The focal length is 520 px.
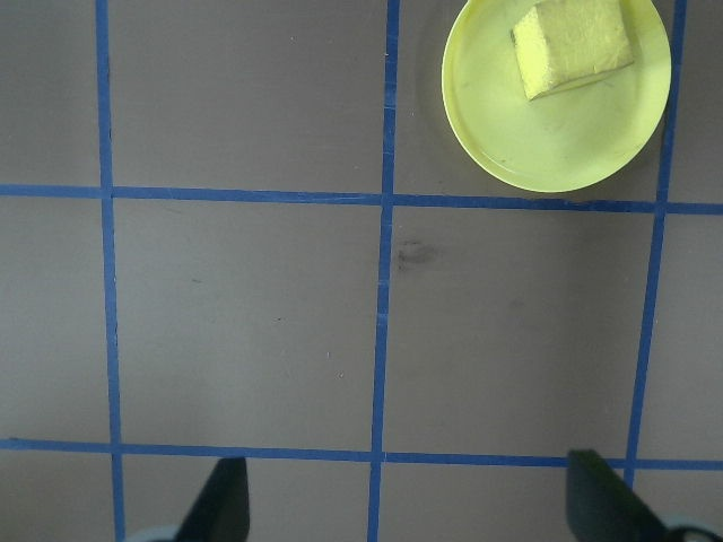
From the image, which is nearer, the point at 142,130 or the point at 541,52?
the point at 541,52

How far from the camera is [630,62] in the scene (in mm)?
373

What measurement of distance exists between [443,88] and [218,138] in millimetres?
192

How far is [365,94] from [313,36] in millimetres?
63

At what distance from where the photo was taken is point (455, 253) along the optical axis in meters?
0.458

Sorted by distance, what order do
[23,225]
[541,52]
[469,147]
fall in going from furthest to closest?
[23,225] → [469,147] → [541,52]

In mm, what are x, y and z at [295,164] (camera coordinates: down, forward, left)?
(-91, 447, 60)

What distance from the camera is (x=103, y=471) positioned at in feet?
1.619

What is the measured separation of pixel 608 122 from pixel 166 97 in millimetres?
371

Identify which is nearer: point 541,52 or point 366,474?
point 541,52

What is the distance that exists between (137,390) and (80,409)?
5.7 cm

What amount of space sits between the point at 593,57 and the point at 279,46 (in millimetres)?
244

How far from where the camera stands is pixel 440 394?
47.9 cm

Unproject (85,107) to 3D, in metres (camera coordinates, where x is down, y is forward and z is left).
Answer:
(-0.138, 0.440, 0.237)

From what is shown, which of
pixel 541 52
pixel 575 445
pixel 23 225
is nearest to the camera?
pixel 541 52

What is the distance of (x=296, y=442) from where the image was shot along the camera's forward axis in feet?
1.599

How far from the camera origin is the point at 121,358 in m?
0.475

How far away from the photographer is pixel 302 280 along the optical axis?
0.463 m

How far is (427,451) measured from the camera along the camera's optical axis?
48.8 cm

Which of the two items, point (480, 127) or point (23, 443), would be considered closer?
point (480, 127)

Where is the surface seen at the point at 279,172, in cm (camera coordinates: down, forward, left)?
(-8.4, 44.8, 7.4)

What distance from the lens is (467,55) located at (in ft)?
1.406

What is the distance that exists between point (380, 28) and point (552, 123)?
0.164 m
